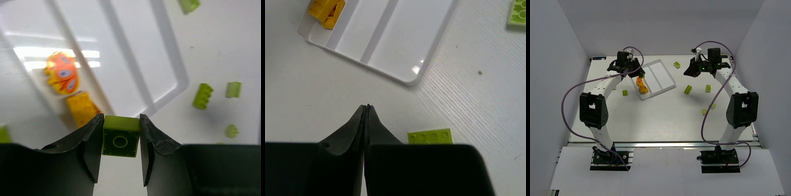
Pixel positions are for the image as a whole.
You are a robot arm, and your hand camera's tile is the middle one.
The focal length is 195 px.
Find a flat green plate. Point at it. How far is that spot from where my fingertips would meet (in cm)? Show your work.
Where the fingertips would meet: pixel (366, 110), depth: about 14.9 cm
Flat green plate: pixel (430, 136), depth: about 28.6 cm
Forward = object depth - fingertip depth = 28.6 - 14.9 = 13.7 cm
Right of the fingertips: about 8.8 cm
Down from the fingertips: about 5.5 cm
Straight-line distance = sqrt(forward^2 + right^2 + down^2) = sqrt(13.7^2 + 8.8^2 + 5.5^2) = 17.2 cm
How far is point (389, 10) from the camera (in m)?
0.360
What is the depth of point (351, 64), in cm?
37.5
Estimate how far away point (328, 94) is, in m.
0.380
